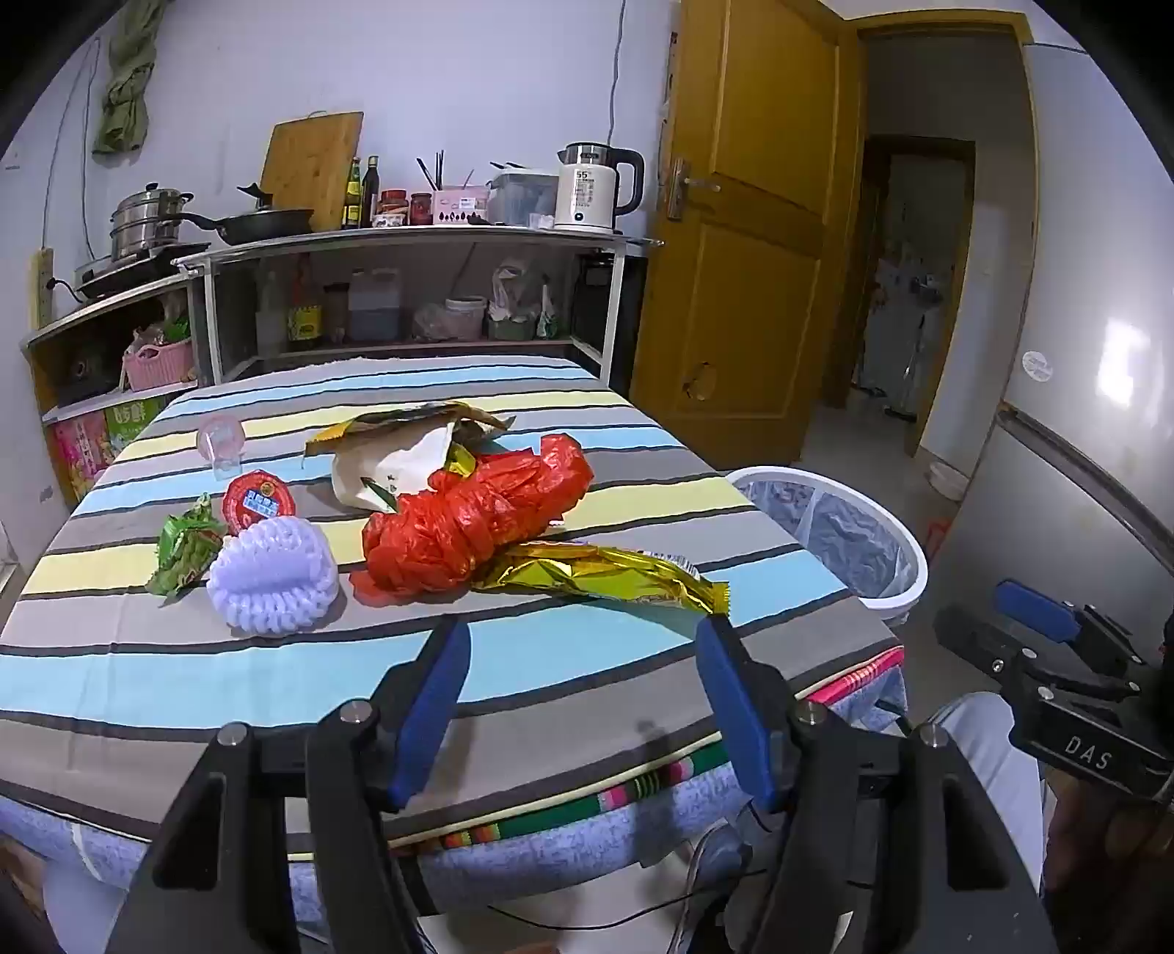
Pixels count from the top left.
(1) depth of the crumpled red plastic bag at pixel [478, 518]
In meters, please. Number only.
Solution: 0.202
(2) Any idea how far the red-lidded cup at pixel [259, 501] is from the table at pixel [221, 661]? In meters, please. Number only.
Solution: 0.100
(3) Please tell me whether the table or the red-lidded cup is farther from the camera.
Solution: red-lidded cup
(4) What's the end-to-end length of the gold foil wrapper? In meters, please. Number only.
Solution: 0.118
(5) I'd like to know which is nearer the camera: the brown paper bag at pixel [397, 456] or the gold foil wrapper.
Solution: gold foil wrapper
(6) Report the point-to-point distance between the brown paper bag at pixel [397, 456] and the crumpled red plastic bag at pixel [478, 518]. In meters, please. Number only.
Solution: 0.088
